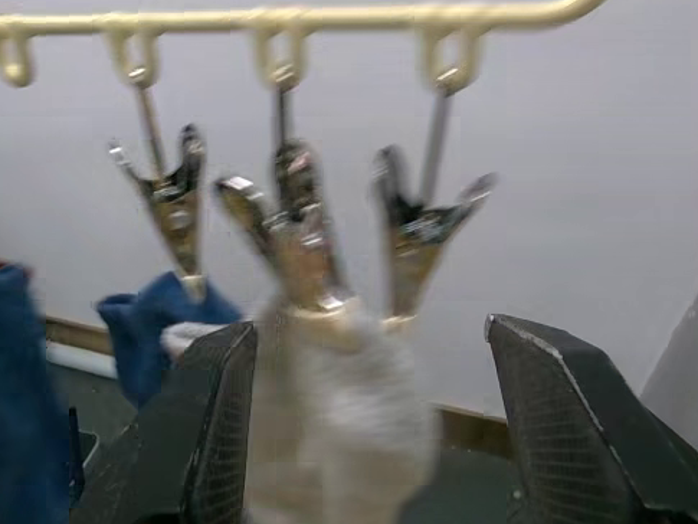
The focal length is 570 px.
<question>For this image, is the surface at 241,399 less than 0.05 m away from the camera?</question>
<answer>No.</answer>
<question>Tell me the distance between the camera and the surface at 636,410.</question>
<answer>About 0.072 m.</answer>
<question>The surface at 223,362: less than 0.033 m from camera?</question>
<answer>No.</answer>
<question>Which of these is closer to the viewer: the surface at 173,395 or the surface at 680,336?</question>
<answer>The surface at 173,395.</answer>
